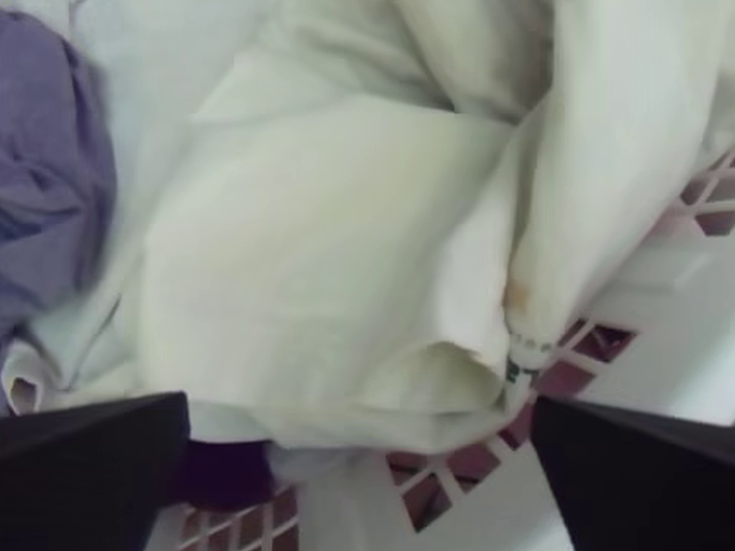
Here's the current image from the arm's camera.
How far away does pixel (43,35) sit from the point where this was shot? -> around 246 mm
Hey, which is nearer the camera, pixel (37,159) or pixel (124,152)? -> pixel (37,159)
Compare pixel (109,390) with pixel (606,531): which one is closer to the camera? -> pixel (606,531)
What's the z-distance of pixel (33,69) from the camera? -> around 240 mm
What's the depth to pixel (57,123)? -> around 241 mm
